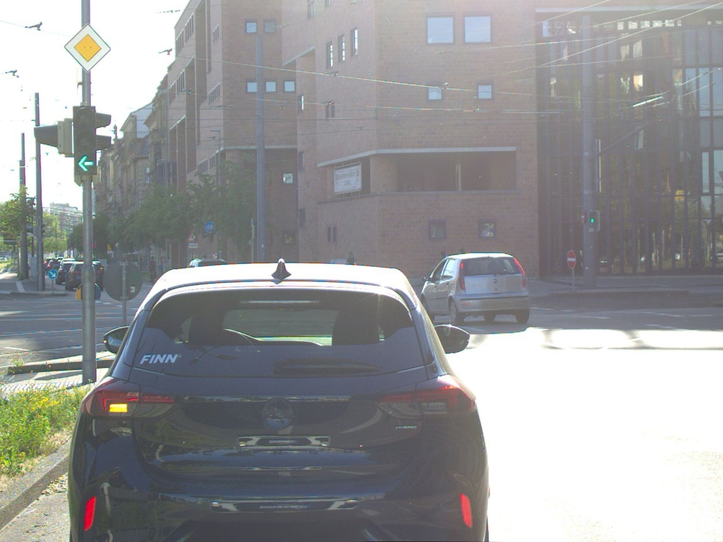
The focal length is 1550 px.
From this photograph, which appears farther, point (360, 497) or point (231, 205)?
point (231, 205)

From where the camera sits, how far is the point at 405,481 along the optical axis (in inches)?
227

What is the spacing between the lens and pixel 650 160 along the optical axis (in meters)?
72.7

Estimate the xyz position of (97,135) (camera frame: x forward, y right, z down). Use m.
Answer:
(17.93, -3.06, -1.56)

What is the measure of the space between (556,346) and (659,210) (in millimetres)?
48732

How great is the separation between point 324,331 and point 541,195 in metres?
69.0

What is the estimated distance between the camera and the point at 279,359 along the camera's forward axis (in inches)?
320

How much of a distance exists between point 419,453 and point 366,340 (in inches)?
19.2

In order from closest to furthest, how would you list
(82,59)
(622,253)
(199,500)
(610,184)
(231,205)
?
(199,500), (82,59), (610,184), (622,253), (231,205)

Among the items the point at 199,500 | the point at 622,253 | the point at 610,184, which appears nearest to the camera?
the point at 199,500

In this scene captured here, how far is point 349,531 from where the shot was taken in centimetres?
580

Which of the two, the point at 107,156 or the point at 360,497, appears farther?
the point at 107,156

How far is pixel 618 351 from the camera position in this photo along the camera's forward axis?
2355 cm

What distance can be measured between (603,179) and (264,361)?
6100 cm

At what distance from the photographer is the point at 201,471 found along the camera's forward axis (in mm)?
5732

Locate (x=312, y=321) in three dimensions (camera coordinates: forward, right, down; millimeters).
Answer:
(6139, -197, 198)

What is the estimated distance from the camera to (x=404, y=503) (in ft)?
19.1

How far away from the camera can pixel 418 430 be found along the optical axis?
577 centimetres

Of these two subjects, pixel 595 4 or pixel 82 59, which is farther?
pixel 595 4

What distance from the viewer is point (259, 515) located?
18.5 ft

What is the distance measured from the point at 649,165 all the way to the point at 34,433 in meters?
64.0

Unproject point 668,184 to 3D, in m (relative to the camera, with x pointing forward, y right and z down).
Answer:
(79.10, 15.67, -4.36)

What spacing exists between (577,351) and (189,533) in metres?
18.4
